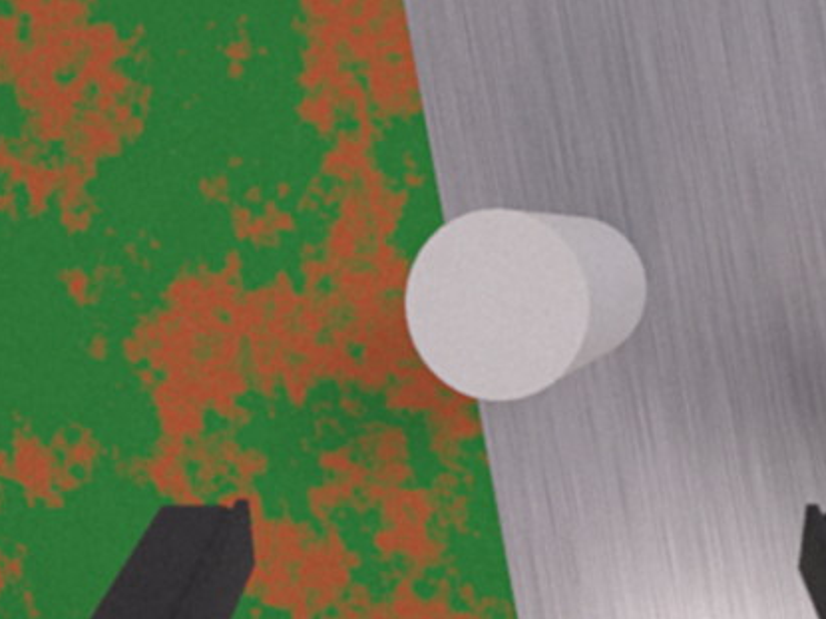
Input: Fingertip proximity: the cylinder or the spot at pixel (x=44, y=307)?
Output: The cylinder.
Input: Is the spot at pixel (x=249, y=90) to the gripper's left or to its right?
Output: Left.
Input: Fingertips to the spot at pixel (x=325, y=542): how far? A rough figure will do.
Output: 17 cm.
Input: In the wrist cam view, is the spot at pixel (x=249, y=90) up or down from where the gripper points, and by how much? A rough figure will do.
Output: Up: 3 cm.
